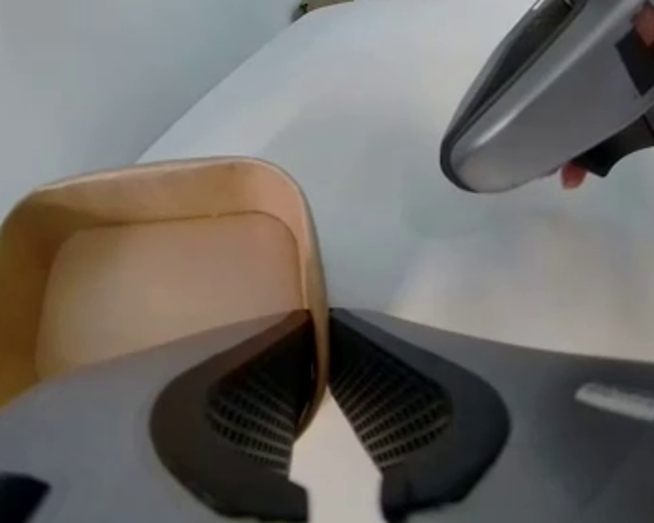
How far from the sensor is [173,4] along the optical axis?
0.991 ft

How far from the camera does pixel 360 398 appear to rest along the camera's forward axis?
0.335ft

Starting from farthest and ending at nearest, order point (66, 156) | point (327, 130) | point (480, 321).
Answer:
point (66, 156) > point (327, 130) > point (480, 321)

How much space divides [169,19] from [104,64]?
15.1 cm

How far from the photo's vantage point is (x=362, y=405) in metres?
0.101

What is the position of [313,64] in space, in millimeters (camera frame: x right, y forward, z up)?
(-13, 291, 240)

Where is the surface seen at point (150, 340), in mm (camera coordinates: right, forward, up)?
(-95, 145, -48)

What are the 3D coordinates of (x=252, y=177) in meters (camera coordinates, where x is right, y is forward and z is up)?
(-0.036, 0.130, 0.040)

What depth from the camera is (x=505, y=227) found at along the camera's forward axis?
146 millimetres

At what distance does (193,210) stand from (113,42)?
0.368 metres

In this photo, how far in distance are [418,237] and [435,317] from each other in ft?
0.150

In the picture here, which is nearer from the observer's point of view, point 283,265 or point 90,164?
point 283,265

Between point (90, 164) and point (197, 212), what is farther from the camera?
point (90, 164)

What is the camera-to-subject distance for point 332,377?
0.117 m

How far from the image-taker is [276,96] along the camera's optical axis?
0.892ft

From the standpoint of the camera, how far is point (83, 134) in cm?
27.1

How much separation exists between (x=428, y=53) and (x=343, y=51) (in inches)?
4.37

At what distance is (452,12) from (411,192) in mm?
347

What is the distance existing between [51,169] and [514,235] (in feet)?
1.528

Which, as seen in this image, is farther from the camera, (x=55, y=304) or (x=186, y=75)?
(x=186, y=75)

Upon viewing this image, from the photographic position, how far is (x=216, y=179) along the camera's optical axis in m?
0.129

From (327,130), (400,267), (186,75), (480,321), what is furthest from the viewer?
(186,75)

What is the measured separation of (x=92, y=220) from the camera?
13.6 centimetres
